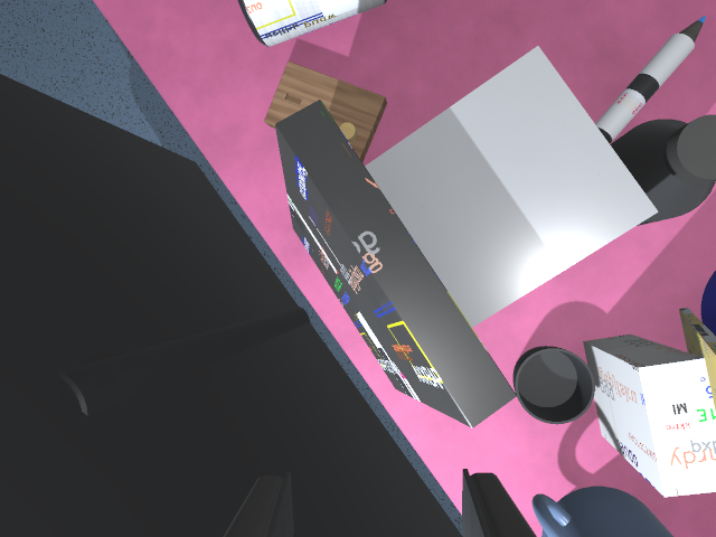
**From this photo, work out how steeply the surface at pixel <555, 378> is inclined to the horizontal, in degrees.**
0

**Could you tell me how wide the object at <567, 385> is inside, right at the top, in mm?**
53

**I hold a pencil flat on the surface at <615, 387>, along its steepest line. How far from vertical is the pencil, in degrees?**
0

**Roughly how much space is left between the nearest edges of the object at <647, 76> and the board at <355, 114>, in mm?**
158

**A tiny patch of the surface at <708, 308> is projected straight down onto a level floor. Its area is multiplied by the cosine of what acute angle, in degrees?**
83

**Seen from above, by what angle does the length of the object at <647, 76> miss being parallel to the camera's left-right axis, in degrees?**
50

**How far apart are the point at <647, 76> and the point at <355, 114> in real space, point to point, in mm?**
222

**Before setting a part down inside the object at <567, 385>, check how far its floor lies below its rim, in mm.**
28

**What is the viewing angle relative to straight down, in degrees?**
9

